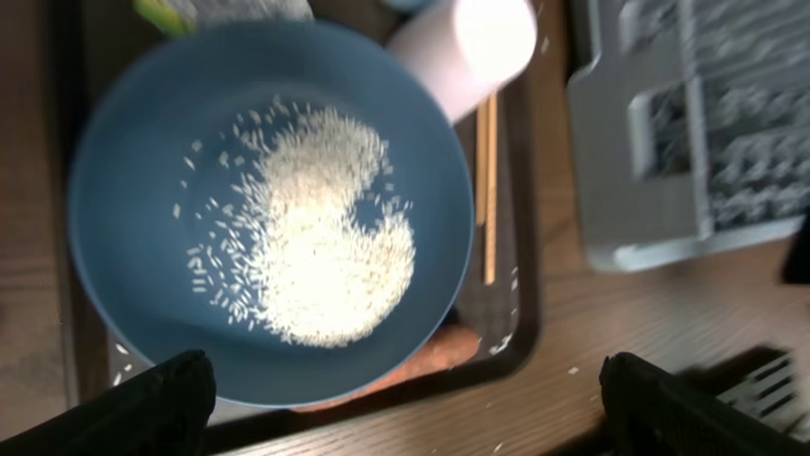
Operator: How far ahead, along the approach direction, is the rice at pixel x=318, y=255 from the gripper fingers?
Robot: approx. 14.6cm
Operator: pointing line of jaws within 3.8cm of the rice at pixel x=318, y=255
Write 1 for yes and 0 for no.
Robot: 0
Operator: How far must I translate sideways so my jaws align with the carrot at pixel x=437, y=355?
Robot: right by 2.0cm
